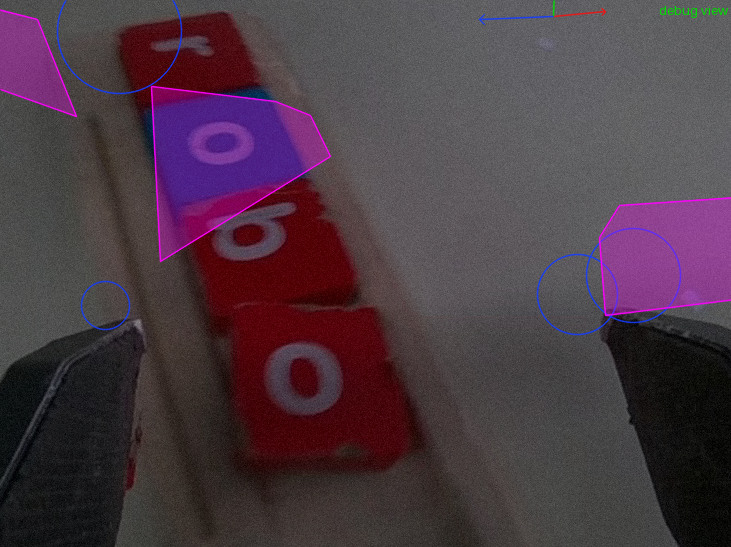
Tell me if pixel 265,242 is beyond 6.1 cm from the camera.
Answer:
yep
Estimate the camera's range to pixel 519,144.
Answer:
17.7 cm from the camera.
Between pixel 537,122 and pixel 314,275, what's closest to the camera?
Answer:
It looks like pixel 314,275 is nearer.
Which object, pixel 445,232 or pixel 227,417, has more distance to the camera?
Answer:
Pixel 445,232 lies farther out.
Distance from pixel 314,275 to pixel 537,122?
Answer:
roughly 8.3 cm
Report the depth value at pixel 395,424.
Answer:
11.9 cm or so.
